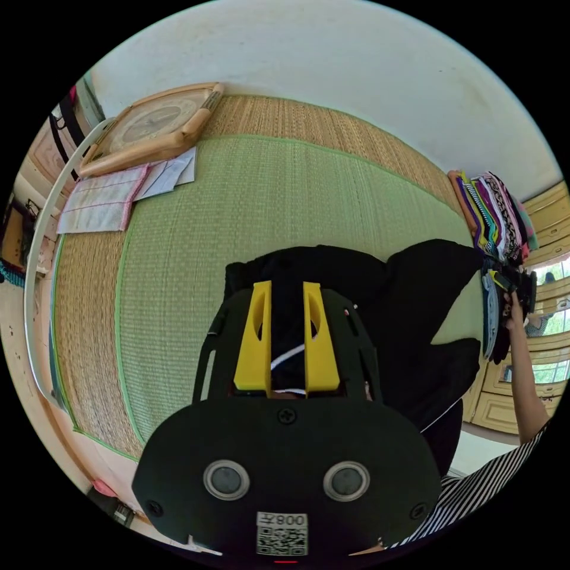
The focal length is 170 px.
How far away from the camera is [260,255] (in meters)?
0.299

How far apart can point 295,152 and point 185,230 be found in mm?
332

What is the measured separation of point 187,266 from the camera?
0.268 meters

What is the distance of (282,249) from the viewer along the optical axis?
0.977 ft

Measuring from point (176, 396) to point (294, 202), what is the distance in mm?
449

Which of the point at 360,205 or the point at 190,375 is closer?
the point at 190,375

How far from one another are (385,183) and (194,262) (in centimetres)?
56.3

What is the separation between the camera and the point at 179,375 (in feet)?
0.777

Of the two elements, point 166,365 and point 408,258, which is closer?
point 166,365

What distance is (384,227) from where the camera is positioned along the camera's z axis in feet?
1.233

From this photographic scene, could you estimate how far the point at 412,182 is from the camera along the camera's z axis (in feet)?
1.491

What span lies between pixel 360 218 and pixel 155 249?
45.0 cm

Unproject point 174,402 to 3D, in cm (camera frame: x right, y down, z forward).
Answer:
(-21.2, 20.8, 22.4)

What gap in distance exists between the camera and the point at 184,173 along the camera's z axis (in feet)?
0.901

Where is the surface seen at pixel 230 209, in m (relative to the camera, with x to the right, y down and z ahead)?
(-0.115, -0.160, 0.296)

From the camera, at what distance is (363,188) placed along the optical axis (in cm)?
37.8

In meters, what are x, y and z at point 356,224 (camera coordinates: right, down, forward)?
(0.158, -0.153, 0.355)

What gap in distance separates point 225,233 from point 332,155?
37.3cm

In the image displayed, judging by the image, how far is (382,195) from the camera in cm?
39.2

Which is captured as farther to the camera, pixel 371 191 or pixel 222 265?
pixel 371 191

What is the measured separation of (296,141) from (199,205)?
0.323 m
